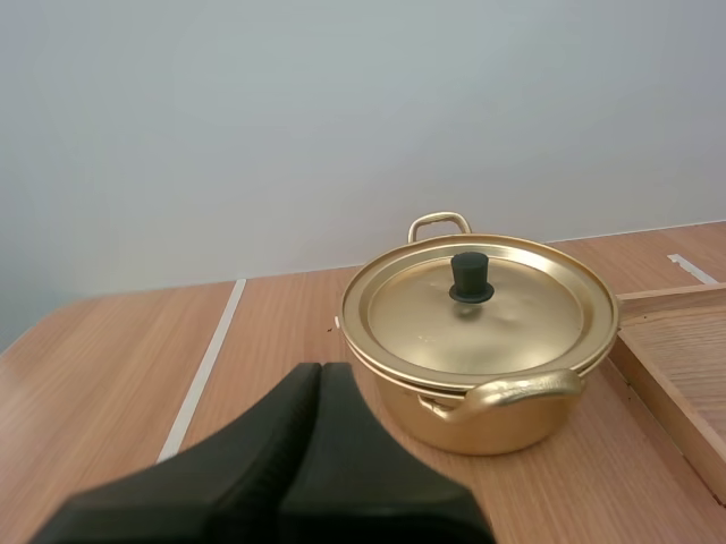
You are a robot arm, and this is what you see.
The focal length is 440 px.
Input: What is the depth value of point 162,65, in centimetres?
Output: 38.7
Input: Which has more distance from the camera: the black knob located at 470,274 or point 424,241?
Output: point 424,241
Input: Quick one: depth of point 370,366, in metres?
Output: 0.248
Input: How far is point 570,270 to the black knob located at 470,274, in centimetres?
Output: 8.2
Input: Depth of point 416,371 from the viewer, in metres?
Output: 0.231
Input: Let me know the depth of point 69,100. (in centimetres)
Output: 39.9
